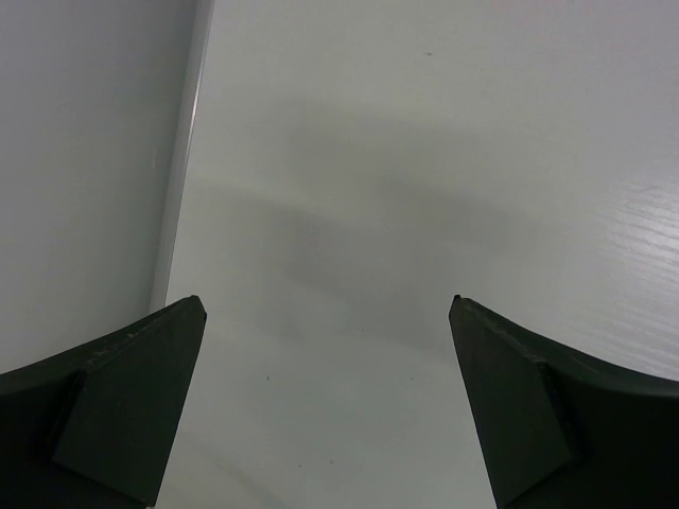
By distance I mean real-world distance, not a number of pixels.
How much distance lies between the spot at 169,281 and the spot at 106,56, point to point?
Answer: 0.20 m
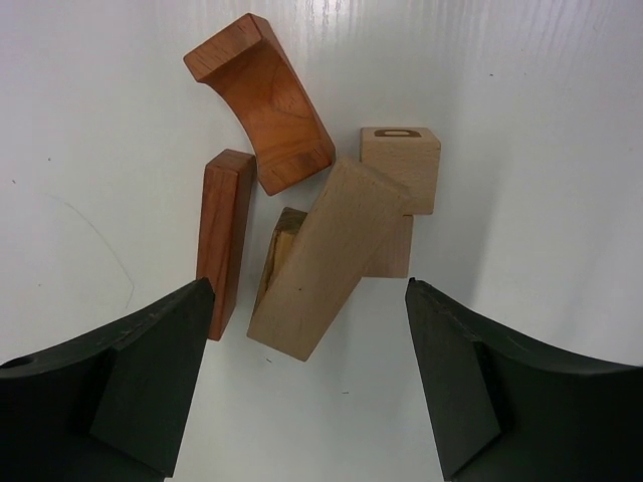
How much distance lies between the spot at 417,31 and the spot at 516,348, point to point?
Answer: 0.13 m
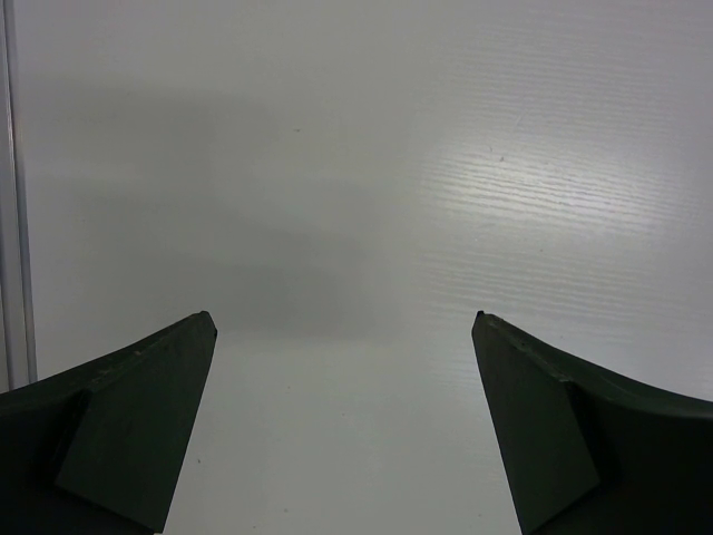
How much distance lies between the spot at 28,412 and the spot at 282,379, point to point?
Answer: 0.22 m
